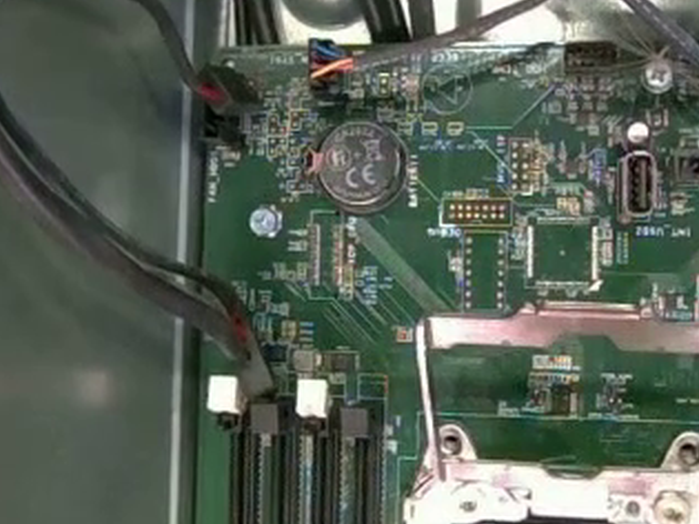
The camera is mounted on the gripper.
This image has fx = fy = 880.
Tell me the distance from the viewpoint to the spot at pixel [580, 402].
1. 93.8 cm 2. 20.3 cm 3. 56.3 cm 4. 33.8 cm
2. 20.3 cm
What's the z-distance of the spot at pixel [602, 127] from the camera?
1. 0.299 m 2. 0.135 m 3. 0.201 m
3. 0.201 m
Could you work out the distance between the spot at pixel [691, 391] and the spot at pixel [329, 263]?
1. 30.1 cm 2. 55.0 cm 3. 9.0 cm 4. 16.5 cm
3. 9.0 cm
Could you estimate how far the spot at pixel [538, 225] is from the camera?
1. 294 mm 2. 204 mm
2. 204 mm
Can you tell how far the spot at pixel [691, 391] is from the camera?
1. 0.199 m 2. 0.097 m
1. 0.199 m
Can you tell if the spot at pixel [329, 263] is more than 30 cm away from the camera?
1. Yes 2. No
2. No
